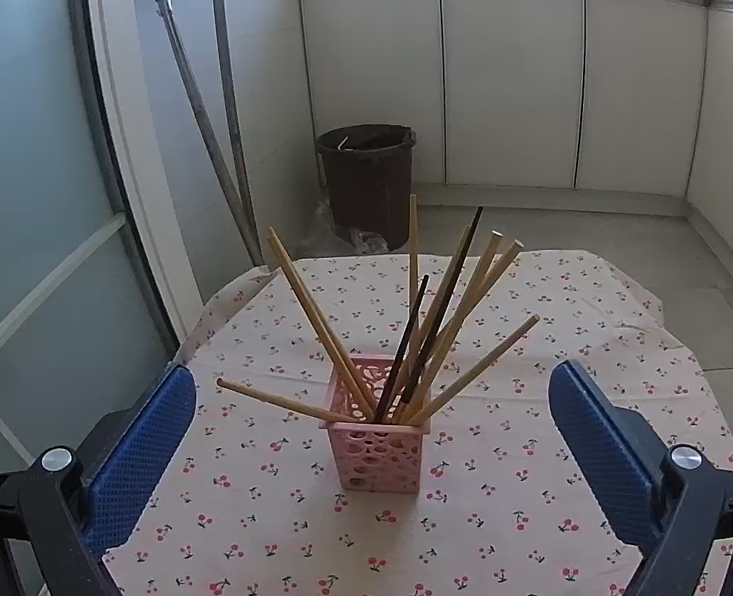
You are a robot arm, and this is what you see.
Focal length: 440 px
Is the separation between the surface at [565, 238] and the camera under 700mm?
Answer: no
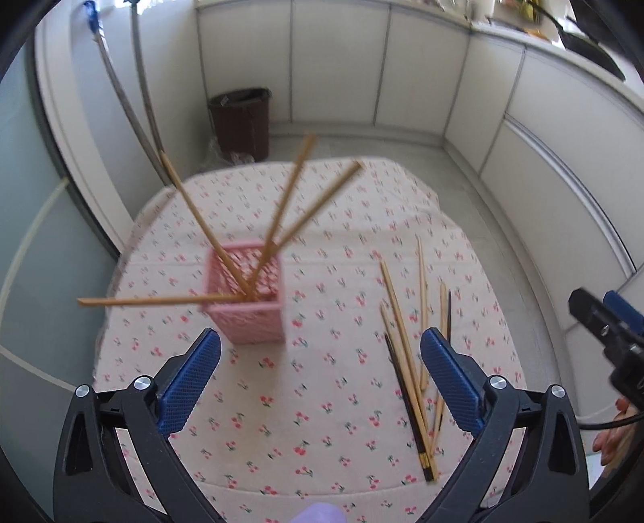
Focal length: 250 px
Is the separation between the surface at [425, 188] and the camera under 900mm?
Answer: yes
